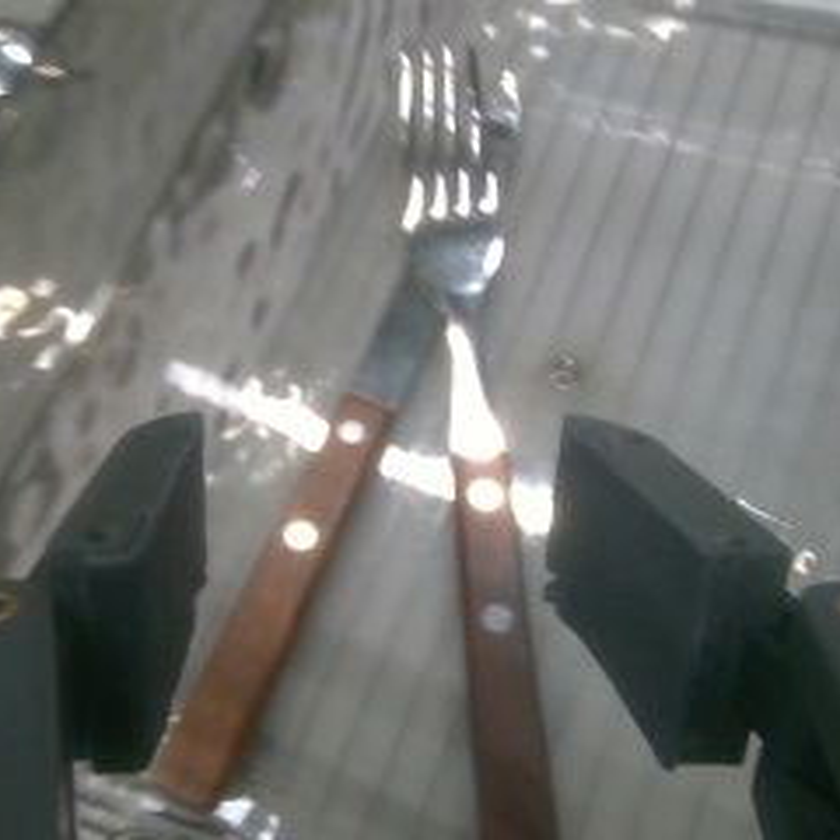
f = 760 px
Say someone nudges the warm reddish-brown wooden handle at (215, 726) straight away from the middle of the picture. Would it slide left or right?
Left.
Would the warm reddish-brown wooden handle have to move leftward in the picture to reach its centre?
No.
